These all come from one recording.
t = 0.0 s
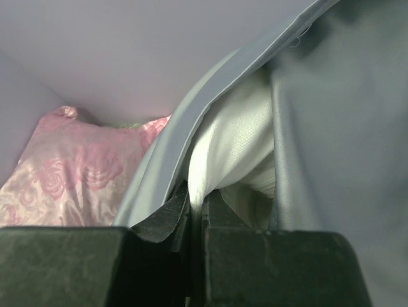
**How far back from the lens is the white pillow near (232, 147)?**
12.2 cm.

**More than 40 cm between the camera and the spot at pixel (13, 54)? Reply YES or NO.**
YES.

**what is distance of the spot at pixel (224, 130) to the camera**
12.1 cm.

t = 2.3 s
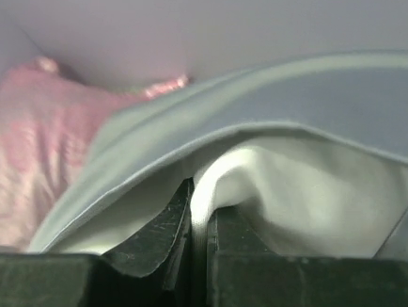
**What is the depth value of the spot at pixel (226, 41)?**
76.4 cm.

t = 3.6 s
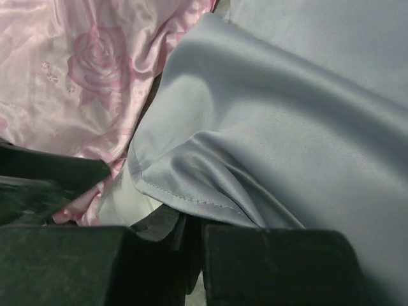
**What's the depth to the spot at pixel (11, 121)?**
34.0 cm.

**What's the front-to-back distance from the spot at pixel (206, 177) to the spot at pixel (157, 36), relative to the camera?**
29.7 cm.

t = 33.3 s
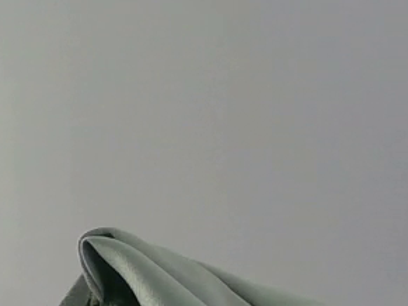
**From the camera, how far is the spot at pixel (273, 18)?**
63.3 cm.

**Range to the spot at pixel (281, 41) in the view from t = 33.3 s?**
63.7 cm.

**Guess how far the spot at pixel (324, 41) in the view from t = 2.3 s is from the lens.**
69.9 cm.

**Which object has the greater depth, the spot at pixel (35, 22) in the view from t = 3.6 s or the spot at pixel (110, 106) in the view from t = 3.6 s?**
The spot at pixel (110, 106) in the view from t = 3.6 s.

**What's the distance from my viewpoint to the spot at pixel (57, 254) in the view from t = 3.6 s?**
3.1 cm.

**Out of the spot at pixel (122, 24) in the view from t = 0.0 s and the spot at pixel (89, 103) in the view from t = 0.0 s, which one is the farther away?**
The spot at pixel (89, 103) in the view from t = 0.0 s.

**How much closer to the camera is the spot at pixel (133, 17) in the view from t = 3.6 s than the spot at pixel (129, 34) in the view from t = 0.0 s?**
20.4 cm.

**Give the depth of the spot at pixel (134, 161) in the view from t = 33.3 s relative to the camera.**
72.1 cm.

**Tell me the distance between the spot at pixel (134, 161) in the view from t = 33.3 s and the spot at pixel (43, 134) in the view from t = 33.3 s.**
14.0 cm.

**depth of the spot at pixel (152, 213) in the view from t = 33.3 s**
72.9 cm.

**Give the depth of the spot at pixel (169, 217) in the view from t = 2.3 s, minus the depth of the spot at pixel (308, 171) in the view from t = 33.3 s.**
-56.3 cm.

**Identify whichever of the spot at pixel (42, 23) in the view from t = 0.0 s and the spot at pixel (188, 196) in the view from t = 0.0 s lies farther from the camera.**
The spot at pixel (42, 23) in the view from t = 0.0 s.

